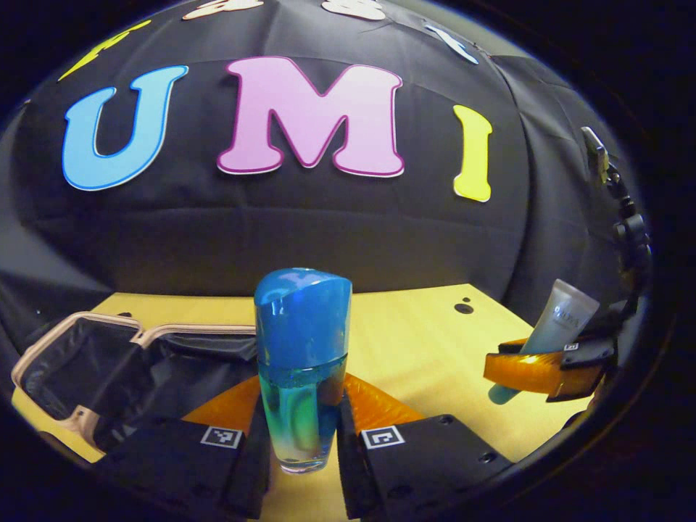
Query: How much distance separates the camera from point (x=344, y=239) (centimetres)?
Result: About 49.3 centimetres.
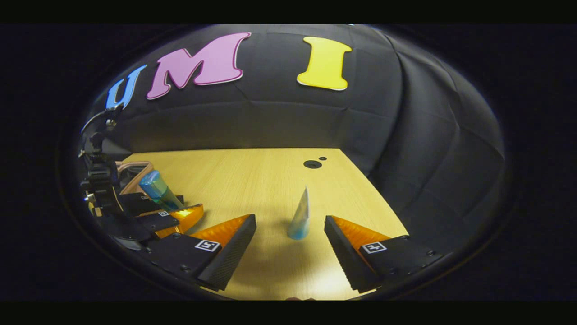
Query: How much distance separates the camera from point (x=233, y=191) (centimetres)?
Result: About 27.4 centimetres.
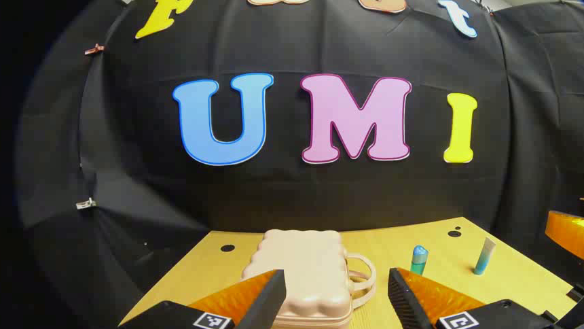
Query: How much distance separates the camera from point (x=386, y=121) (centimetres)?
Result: About 64.0 centimetres.
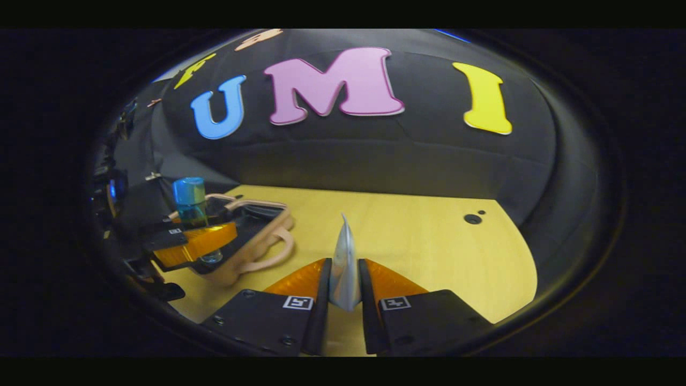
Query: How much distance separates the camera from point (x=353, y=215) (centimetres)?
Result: About 41.3 centimetres.
